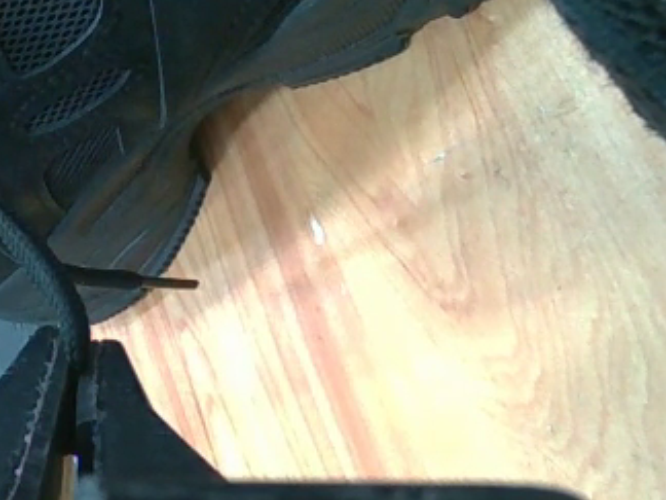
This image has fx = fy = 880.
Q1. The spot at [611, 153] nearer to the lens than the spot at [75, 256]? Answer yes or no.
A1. Yes.

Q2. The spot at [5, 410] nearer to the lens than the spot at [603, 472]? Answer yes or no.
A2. Yes.

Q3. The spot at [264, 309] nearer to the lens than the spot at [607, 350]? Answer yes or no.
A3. No.

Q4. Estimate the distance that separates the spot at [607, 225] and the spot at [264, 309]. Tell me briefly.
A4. Approximately 9 cm.

